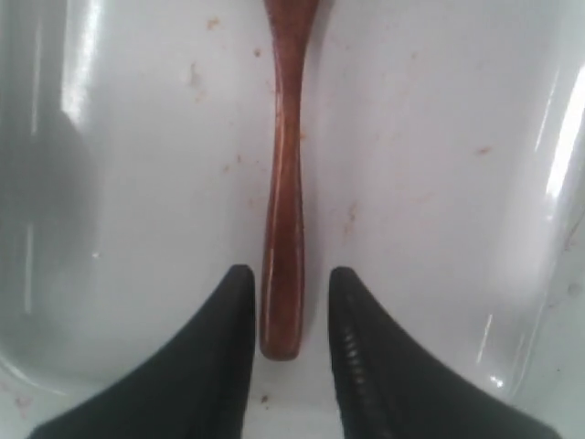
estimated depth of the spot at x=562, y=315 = 7.3in
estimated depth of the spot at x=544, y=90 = 6.6in
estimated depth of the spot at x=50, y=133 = 6.2in
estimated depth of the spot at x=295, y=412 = 6.9in
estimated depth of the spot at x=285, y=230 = 6.2in
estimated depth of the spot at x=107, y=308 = 6.7in
